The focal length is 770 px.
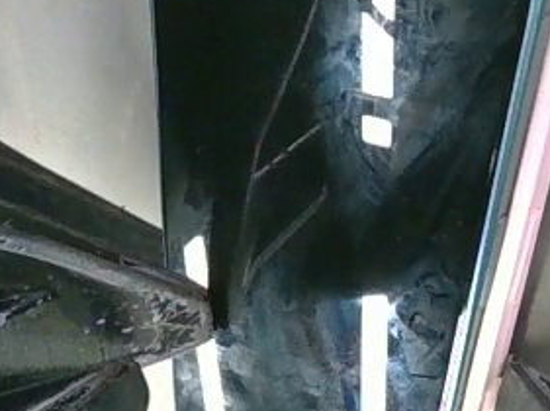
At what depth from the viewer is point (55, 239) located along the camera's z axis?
140 mm

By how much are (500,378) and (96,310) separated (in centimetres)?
7.8

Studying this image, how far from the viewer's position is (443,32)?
11.2 centimetres

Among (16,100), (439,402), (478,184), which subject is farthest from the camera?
(16,100)

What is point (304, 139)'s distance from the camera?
136 mm

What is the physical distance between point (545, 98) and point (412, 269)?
3.7 cm

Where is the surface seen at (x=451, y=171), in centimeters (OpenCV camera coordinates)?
(2.8, -0.5, 11.9)

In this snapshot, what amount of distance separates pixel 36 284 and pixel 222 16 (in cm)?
5.8

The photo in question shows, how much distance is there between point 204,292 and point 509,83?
84 millimetres

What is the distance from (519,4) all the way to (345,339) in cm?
7.1

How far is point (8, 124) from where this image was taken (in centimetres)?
23.1

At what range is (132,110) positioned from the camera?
0.630 ft

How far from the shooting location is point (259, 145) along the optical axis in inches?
5.65

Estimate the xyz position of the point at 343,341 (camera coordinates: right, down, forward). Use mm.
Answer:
(13, 26, 147)

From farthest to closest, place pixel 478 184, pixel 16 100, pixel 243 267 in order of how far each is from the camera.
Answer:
pixel 16 100 → pixel 243 267 → pixel 478 184

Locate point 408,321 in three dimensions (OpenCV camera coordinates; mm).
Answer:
(24, 21, 135)

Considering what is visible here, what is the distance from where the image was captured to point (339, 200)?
13.6cm

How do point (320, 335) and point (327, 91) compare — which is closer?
point (327, 91)

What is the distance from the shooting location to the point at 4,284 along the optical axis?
13.9cm

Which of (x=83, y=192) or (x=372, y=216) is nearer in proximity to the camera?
(x=372, y=216)

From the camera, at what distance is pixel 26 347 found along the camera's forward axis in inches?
5.79

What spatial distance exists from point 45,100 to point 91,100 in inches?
0.78
